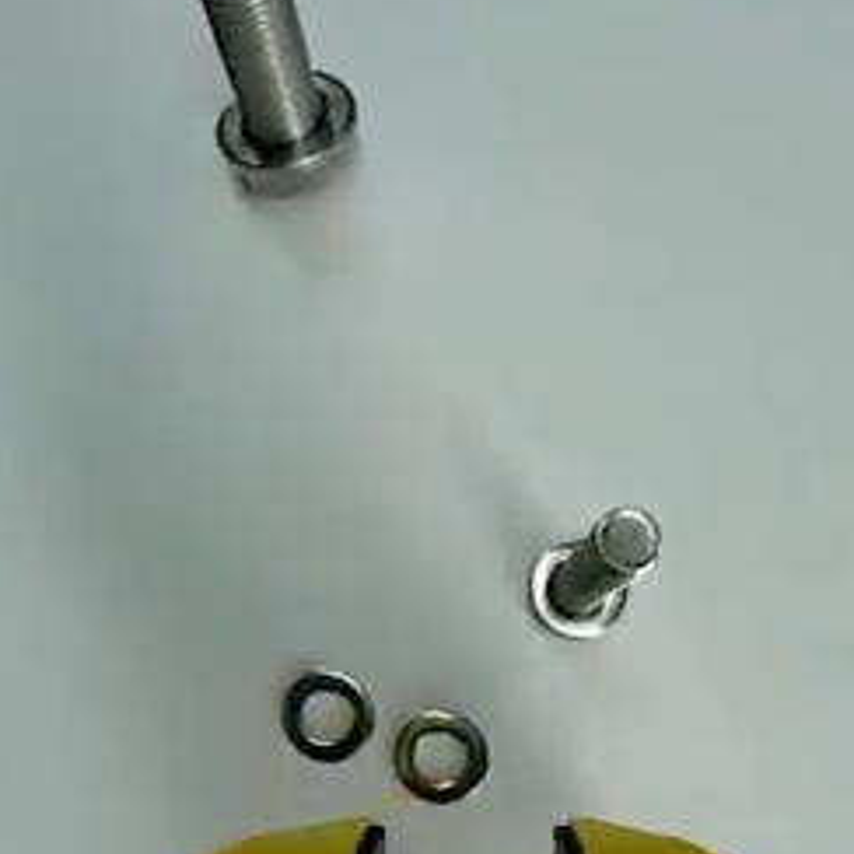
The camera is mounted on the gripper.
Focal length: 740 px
Query: Looking from the bottom of the picture upward, is the washer at column 316, row 680 seen earlier than the grey threaded steel stud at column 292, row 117?
Options: yes | no
Result: yes
Query: Should a rope on the grey threaded steel stud be pulled leftwards to centre it in the frame?
Options: no | yes
Result: no
Query: If the hand sits mid-frame, which side of it, right or left, has less room to spare because of the grey threaded steel stud?
Options: right | left
Result: left
